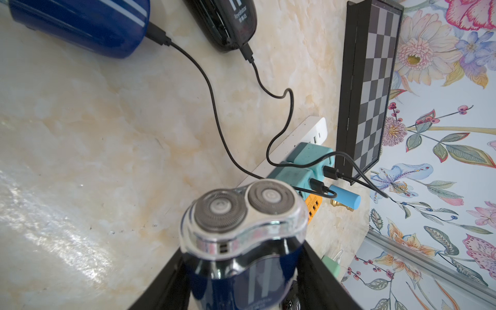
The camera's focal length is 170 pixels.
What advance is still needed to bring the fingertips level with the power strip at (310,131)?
Roughly 18cm
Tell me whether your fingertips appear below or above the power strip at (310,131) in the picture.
Below
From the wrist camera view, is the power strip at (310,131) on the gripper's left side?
No
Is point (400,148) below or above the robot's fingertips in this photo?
Above
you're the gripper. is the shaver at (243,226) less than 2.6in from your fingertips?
Yes
